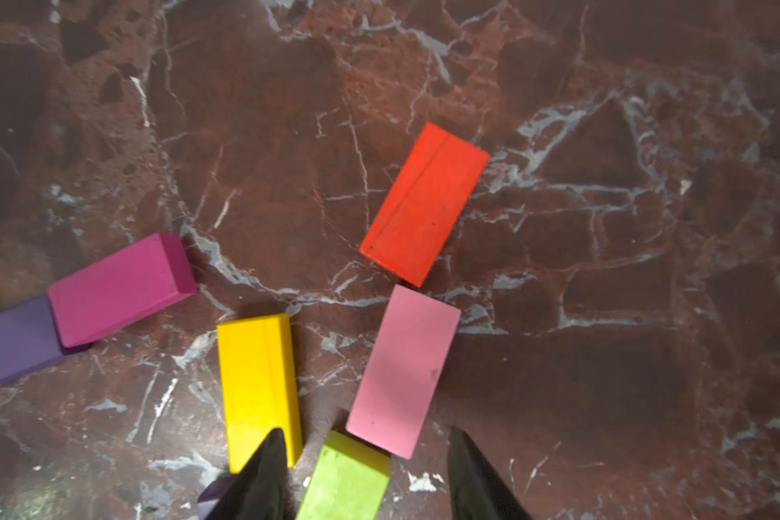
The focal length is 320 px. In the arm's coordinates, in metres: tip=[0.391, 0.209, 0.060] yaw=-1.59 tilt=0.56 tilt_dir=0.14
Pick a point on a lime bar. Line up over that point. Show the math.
Lime bar: at (343, 485)
Spot straight below the gripper: (374, 400)
Gap right in the image ≈ -0.012 m
Gap up in the image ≈ -0.033 m
Image right, in the arm's axes = (cos(yaw), sin(yaw)) = (cos(-1.59), sin(-1.59)) = (-0.019, -1.000)
Image up, in the arm's axes = (-sin(yaw), cos(yaw)) = (1.000, -0.019)
Move = gap right × image right + gap up × image up = -0.012 × (-0.019, -1.000) + (-0.033) × (1.000, -0.019) = (-0.033, 0.013) m
Target = tip + move = (0.391, 0.209) + (-0.033, 0.013) = (0.358, 0.222) m
Length of the move = √((-0.033)² + 0.013²) = 0.035 m
Lined up to begin with (within 0.02 m)? 0.035 ≥ 0.02, so no
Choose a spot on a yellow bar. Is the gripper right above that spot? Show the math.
Yellow bar: at (259, 387)
Spot straight below the gripper: (374, 400)
Gap right in the image ≈ -0.049 m
Gap up in the image ≈ 0.003 m
Image right, in the arm's axes = (cos(yaw), sin(yaw)) = (cos(-1.59), sin(-1.59)) = (-0.019, -1.000)
Image up, in the arm's axes = (-sin(yaw), cos(yaw)) = (1.000, -0.019)
Move = gap right × image right + gap up × image up = -0.049 × (-0.019, -1.000) + 0.003 × (1.000, -0.019) = (0.004, 0.049) m
Target = tip + move = (0.391, 0.209) + (0.004, 0.049) = (0.395, 0.258) m
Length of the move = √(0.004² + 0.049²) = 0.049 m
Lined up (within 0.02 m)? 0.049 ≥ 0.02, so no
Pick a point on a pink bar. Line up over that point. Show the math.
Pink bar: at (405, 367)
Spot straight below the gripper: (374, 400)
Gap right in the image ≈ 0.013 m
Gap up in the image ≈ 0.013 m
Image right, in the arm's axes = (cos(yaw), sin(yaw)) = (cos(-1.59), sin(-1.59)) = (-0.019, -1.000)
Image up, in the arm's axes = (-sin(yaw), cos(yaw)) = (1.000, -0.019)
Move = gap right × image right + gap up × image up = 0.013 × (-0.019, -1.000) + 0.013 × (1.000, -0.019) = (0.013, -0.013) m
Target = tip + move = (0.391, 0.209) + (0.013, -0.013) = (0.404, 0.196) m
Length of the move = √(0.013² + (-0.013)²) = 0.018 m
Lined up to begin with (within 0.02 m)? 0.018 < 0.02, so yes
